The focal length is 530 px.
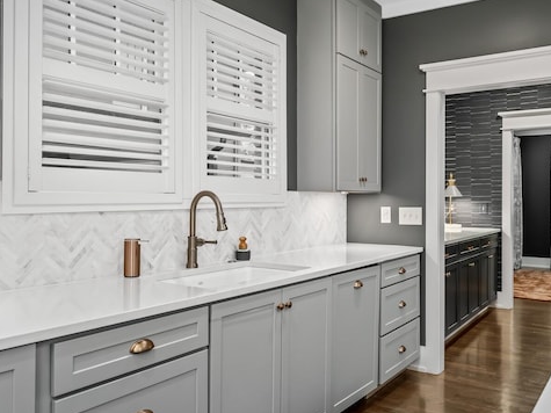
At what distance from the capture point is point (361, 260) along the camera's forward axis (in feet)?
10.2

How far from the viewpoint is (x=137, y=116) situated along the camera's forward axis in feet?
8.37

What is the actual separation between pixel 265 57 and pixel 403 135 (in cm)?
130

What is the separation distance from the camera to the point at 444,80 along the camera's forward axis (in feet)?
12.5

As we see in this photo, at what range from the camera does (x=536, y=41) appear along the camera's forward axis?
3.47 m

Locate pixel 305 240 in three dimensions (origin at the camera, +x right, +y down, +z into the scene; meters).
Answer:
(0.22, 0.25, 3.79)

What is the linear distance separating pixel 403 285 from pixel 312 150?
1131 millimetres

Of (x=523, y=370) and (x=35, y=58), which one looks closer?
(x=35, y=58)

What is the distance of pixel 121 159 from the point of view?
2518 mm

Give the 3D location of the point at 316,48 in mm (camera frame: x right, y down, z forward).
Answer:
(278, -1081, 3568)

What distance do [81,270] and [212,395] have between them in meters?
0.78

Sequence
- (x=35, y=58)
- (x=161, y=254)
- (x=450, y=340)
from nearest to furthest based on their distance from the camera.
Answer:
(x=35, y=58), (x=161, y=254), (x=450, y=340)

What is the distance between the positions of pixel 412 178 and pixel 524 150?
21.4 ft

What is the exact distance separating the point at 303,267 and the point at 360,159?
1.26 m

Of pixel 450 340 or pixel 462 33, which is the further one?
pixel 450 340

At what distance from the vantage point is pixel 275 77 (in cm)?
345

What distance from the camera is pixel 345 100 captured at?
3.60 m

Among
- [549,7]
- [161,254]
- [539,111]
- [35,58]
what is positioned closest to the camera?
[35,58]

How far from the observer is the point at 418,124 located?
12.9ft

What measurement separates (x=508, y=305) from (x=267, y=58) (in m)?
4.52

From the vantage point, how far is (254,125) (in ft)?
10.8

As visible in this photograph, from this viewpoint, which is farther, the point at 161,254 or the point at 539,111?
the point at 539,111

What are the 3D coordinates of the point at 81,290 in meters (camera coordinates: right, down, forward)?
(-0.75, 0.33, 2.08)
